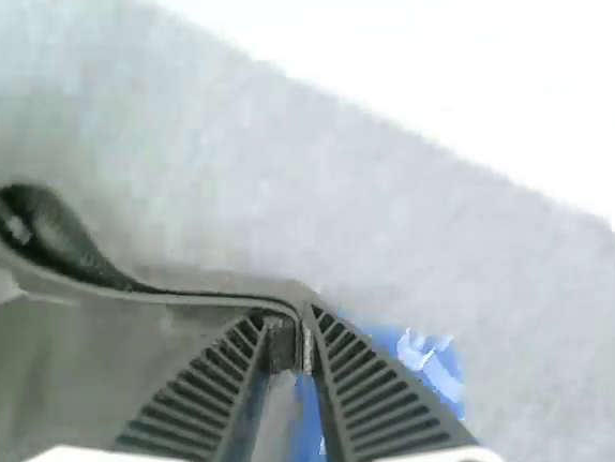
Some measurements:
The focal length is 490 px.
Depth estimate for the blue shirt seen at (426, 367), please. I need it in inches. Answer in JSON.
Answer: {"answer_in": 16.2}
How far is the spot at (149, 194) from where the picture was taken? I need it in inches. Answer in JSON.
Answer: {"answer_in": 16.3}
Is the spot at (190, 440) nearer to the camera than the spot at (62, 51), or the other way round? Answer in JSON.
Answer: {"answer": "spot at (190, 440)"}
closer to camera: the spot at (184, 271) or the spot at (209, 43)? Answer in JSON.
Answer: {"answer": "spot at (184, 271)"}
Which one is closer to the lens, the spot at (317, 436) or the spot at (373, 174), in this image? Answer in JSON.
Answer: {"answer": "spot at (317, 436)"}
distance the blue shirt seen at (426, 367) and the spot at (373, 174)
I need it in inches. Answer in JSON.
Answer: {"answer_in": 8.2}
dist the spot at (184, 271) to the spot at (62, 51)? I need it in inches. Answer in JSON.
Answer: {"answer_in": 9.8}
